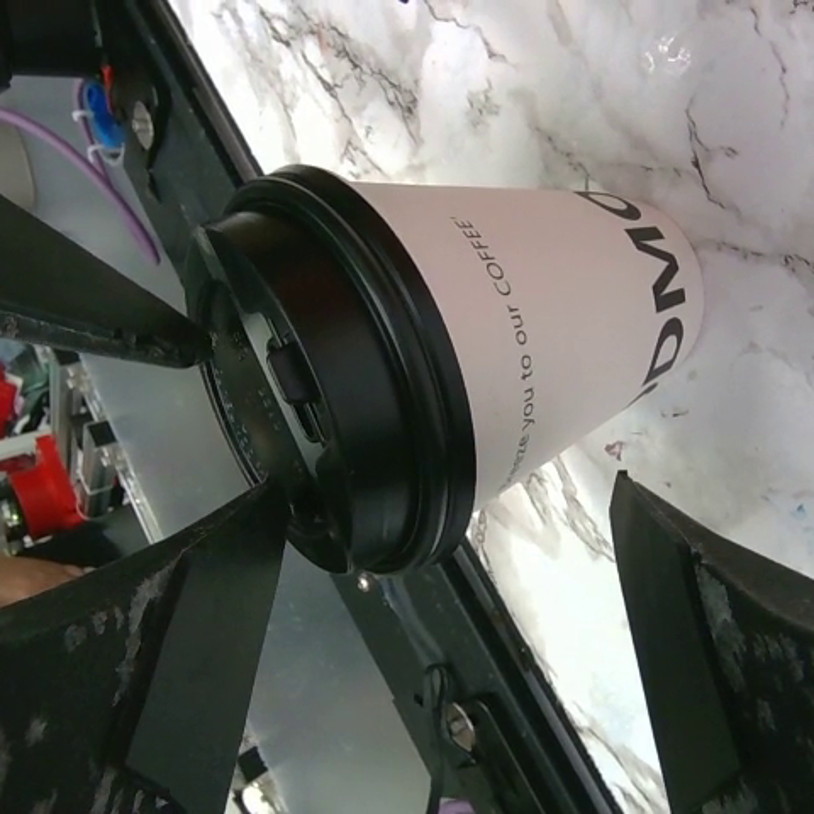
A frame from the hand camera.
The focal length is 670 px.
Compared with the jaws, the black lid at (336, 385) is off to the left.
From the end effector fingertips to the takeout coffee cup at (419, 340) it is 0.05 metres.
